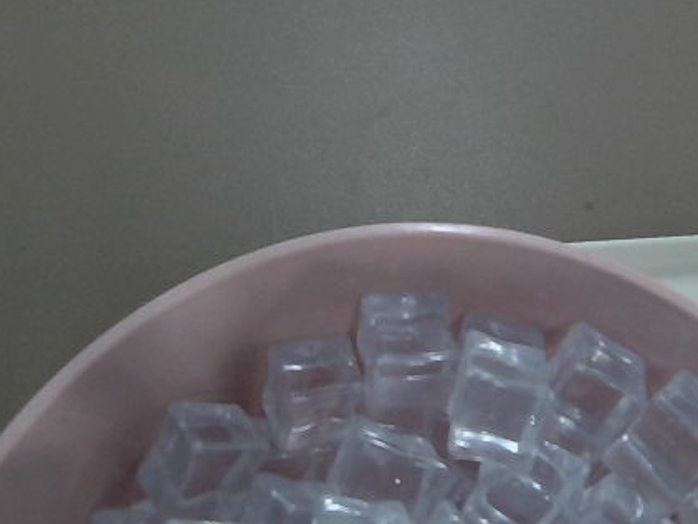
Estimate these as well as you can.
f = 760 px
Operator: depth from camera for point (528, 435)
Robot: 0.176 m
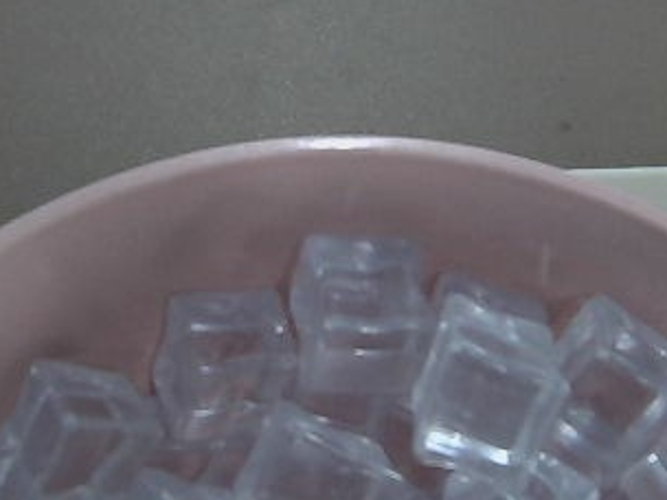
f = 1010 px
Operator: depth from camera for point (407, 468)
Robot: 0.178 m
